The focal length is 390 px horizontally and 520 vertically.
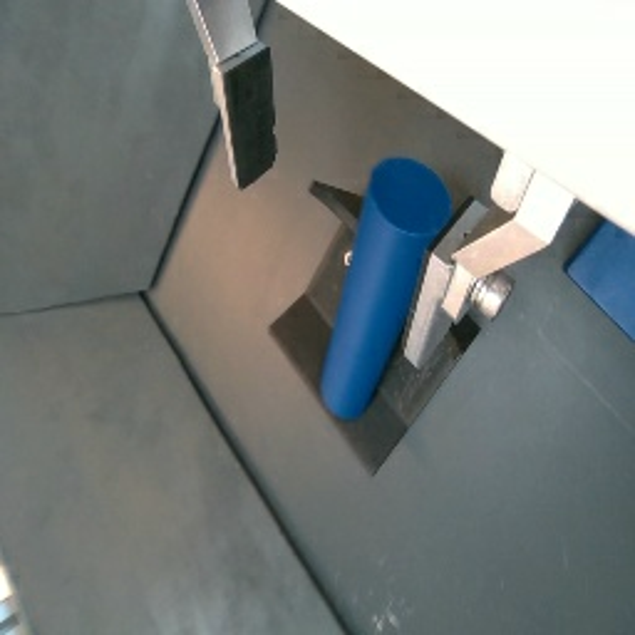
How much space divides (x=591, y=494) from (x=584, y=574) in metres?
0.041

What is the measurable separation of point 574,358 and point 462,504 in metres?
0.110

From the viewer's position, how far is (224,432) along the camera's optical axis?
1.327 feet

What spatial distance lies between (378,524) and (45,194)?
0.397 m

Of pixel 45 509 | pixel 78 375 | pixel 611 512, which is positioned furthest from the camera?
pixel 78 375

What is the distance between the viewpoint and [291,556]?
35.6 centimetres

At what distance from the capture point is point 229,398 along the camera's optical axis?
39.7 centimetres

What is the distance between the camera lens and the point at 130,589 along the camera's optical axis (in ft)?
1.130

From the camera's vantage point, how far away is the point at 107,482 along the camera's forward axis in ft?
1.229

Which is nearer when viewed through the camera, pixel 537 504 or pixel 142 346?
pixel 537 504

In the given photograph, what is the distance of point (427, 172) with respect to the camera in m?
0.189

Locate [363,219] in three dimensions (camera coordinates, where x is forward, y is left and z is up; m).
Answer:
(0.188, -0.026, 0.036)

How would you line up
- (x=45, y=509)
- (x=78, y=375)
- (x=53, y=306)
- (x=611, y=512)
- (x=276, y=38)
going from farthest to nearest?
(x=53, y=306) > (x=78, y=375) > (x=45, y=509) > (x=276, y=38) > (x=611, y=512)

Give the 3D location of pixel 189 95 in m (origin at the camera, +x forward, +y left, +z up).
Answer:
(0.357, 0.112, 0.154)

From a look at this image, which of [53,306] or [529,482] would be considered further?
[53,306]

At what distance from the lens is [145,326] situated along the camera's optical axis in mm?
434

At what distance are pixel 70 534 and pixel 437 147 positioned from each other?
1.335 ft

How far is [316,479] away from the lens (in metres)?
0.351

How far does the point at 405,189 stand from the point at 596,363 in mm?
160

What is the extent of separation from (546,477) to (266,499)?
0.801 ft

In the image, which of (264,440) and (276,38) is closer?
(276,38)

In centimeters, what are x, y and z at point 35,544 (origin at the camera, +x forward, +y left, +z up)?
(35.5, 25.4, -15.8)

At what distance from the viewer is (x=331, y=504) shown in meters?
0.346
